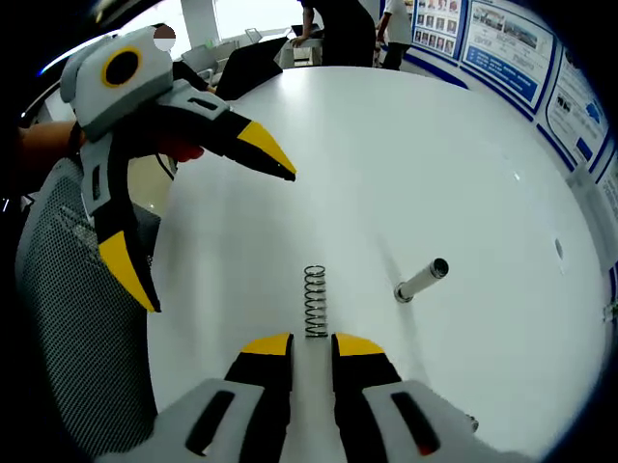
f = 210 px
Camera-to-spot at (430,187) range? ~19.8 centimeters.
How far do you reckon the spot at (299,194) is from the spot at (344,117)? ~17.3 centimeters.
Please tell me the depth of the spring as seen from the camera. ~14.6 centimeters.
